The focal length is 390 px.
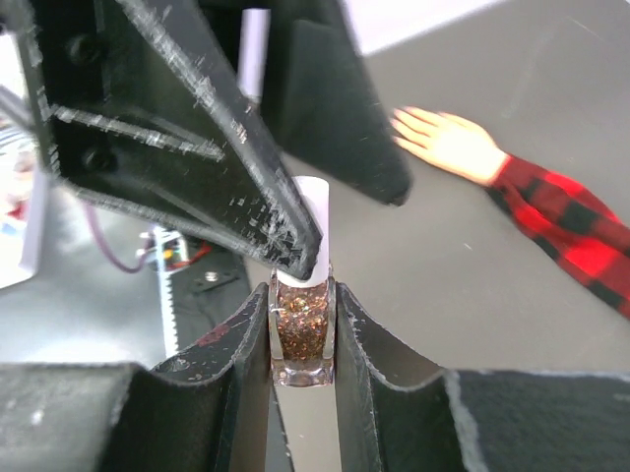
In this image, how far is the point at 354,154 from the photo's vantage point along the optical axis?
0.143 metres

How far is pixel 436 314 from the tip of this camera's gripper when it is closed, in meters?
0.350

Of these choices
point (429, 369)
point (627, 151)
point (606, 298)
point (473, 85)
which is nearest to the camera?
point (429, 369)

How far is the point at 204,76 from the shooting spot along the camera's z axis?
8.5 cm

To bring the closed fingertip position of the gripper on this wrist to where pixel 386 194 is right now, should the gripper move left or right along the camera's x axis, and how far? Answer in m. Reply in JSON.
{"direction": "right", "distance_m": 0.030}

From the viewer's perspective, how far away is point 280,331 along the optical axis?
11.8cm

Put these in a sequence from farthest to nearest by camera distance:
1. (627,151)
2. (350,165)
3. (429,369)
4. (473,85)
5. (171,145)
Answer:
(473,85) → (627,151) → (350,165) → (171,145) → (429,369)

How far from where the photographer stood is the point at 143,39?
3.71 inches

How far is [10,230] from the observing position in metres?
0.613

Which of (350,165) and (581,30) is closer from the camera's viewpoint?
(350,165)

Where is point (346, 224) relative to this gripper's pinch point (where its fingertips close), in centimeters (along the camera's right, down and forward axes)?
(4.7, -4.1, 39.3)

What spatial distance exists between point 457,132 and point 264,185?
50.3 centimetres

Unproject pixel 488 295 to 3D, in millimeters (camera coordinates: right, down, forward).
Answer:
(206, 67, 455)

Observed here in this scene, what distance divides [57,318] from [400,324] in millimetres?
502

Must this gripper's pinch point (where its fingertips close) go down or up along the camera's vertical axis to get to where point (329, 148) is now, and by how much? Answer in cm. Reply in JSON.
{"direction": "up", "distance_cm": 5.5}

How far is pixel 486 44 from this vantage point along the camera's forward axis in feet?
2.089

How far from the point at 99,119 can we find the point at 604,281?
0.498 meters

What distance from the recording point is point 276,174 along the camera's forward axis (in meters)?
0.091

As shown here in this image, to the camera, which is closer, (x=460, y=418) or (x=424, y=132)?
(x=460, y=418)

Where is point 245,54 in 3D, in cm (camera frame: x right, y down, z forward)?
(-2.8, -7.4, 15.3)

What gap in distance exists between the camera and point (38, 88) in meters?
0.097

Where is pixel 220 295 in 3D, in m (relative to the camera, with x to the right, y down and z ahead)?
(-0.130, 0.077, 0.530)

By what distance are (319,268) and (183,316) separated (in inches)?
18.08

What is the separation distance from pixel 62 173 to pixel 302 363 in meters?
0.091

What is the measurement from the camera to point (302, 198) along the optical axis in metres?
0.098

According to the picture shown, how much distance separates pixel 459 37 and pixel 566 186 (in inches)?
14.23

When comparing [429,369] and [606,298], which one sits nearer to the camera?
[429,369]
